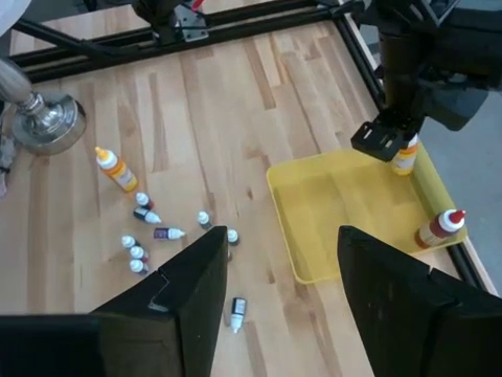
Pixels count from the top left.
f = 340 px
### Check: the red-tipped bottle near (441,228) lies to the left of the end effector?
Nope

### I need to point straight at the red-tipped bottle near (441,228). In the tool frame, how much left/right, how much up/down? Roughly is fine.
24 centimetres to the right, 16 centimetres down

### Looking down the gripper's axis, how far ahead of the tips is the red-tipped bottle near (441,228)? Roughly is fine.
Approx. 32 centimetres

